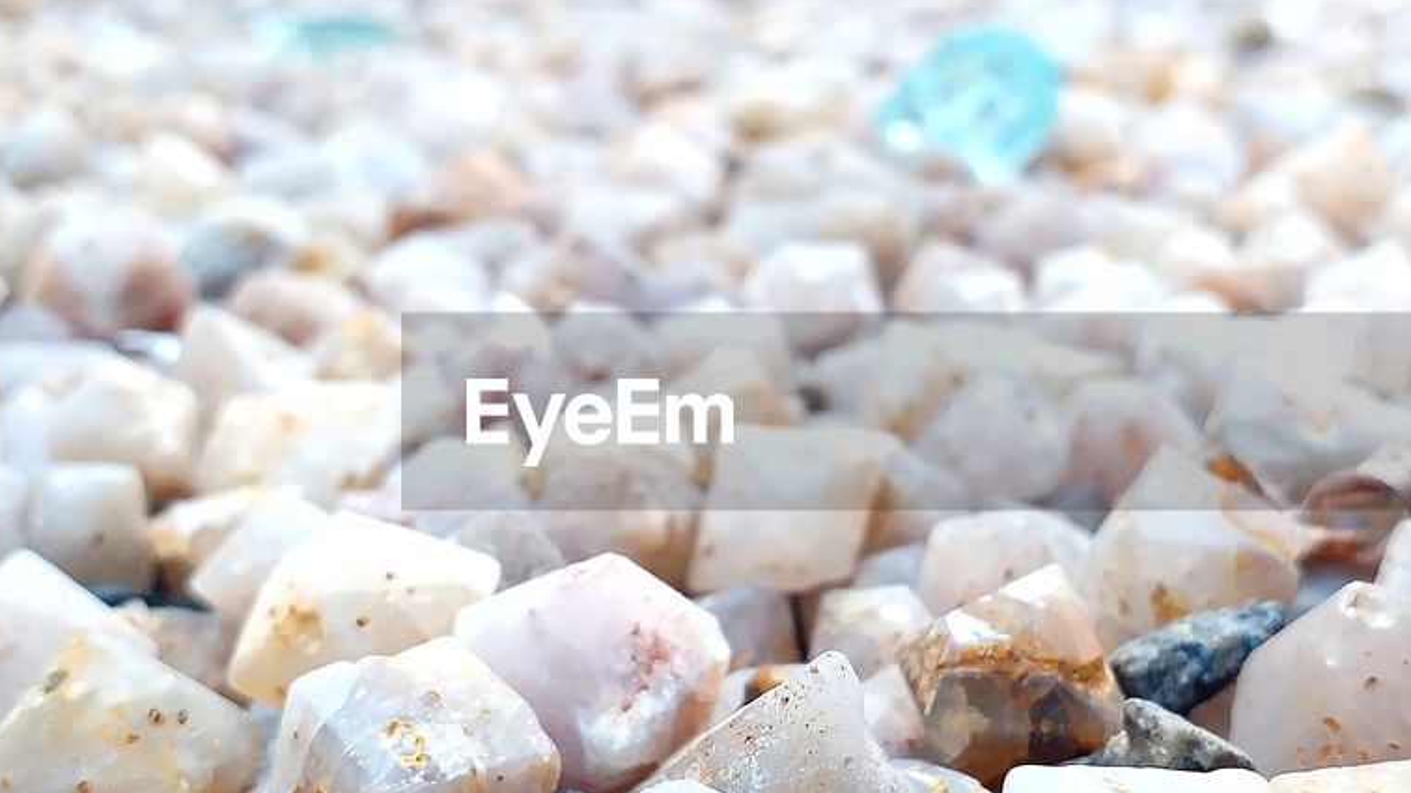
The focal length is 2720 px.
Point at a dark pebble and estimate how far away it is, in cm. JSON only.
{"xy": [1193, 655], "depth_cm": 17.8}
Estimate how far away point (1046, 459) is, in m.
0.21
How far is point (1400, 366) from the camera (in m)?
0.23
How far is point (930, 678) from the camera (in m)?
0.17
